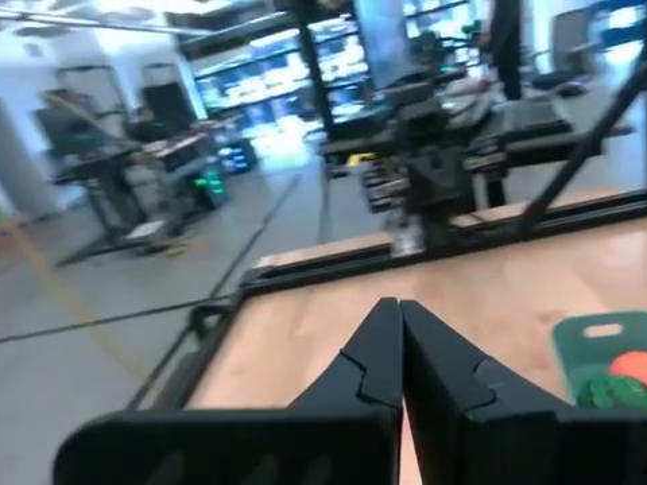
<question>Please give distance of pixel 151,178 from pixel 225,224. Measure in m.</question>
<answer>0.803 m.</answer>
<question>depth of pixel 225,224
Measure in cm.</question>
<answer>454.6 cm.</answer>
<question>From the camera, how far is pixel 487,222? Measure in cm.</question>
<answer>76.6 cm.</answer>
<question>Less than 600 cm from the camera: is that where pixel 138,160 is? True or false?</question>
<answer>True.</answer>
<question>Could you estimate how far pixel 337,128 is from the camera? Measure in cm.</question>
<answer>126.4 cm.</answer>
